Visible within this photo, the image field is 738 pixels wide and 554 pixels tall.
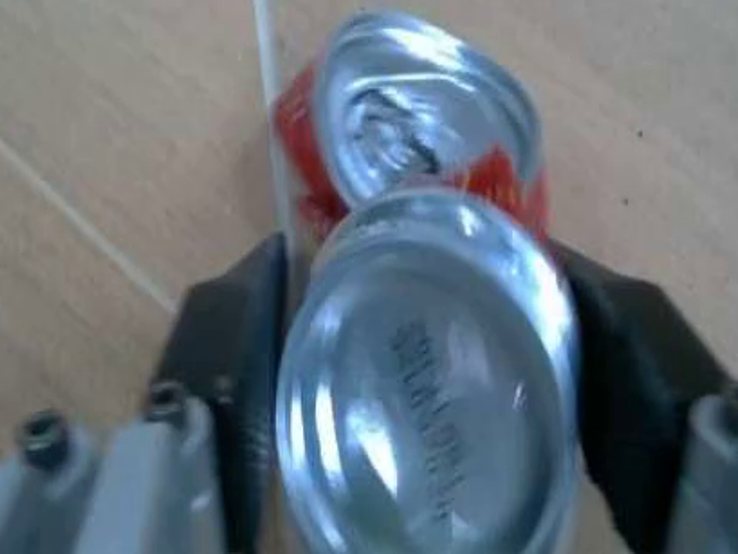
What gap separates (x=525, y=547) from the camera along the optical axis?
10.5cm

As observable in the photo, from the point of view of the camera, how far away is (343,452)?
0.111 meters

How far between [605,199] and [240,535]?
4.85 inches

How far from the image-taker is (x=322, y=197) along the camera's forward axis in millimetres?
140

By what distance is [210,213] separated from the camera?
180mm

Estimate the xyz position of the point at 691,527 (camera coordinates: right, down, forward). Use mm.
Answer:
(48, 28, 89)

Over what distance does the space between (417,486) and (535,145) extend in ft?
0.224

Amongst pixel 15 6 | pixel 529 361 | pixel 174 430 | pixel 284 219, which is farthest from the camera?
pixel 15 6

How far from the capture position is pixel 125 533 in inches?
2.71

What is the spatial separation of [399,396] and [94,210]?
4.91 inches

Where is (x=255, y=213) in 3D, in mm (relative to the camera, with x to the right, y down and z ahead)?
(-35, -14, 178)

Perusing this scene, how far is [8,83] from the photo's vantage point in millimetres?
204

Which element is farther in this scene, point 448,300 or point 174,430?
point 448,300

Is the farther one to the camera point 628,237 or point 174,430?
point 628,237

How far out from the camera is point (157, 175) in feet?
0.610

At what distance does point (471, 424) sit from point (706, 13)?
5.38 inches

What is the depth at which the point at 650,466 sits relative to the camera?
0.305 feet

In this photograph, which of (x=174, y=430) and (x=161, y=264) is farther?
(x=161, y=264)

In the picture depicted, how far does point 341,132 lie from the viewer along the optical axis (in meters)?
0.134

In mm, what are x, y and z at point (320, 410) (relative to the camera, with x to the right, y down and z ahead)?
(-9, 19, 112)

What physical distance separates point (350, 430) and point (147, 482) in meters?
0.045

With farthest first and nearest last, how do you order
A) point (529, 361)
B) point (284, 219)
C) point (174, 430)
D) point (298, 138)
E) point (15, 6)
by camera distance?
point (15, 6) → point (284, 219) → point (298, 138) → point (529, 361) → point (174, 430)

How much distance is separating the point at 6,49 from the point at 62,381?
0.103 metres
